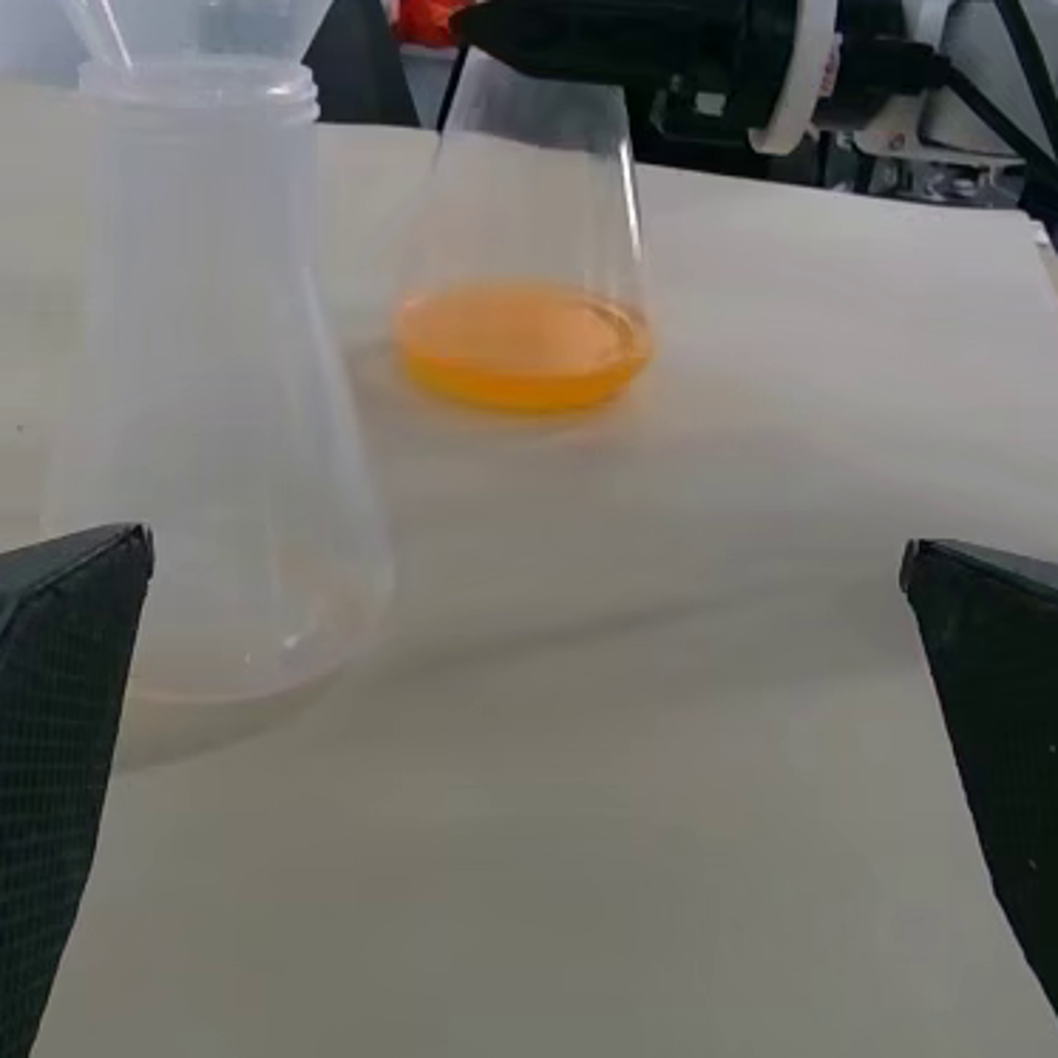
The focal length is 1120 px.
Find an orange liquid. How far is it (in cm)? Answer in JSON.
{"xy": [494, 344], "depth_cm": 38.0}
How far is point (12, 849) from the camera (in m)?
0.07
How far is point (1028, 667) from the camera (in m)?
0.08
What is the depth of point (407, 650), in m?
0.28
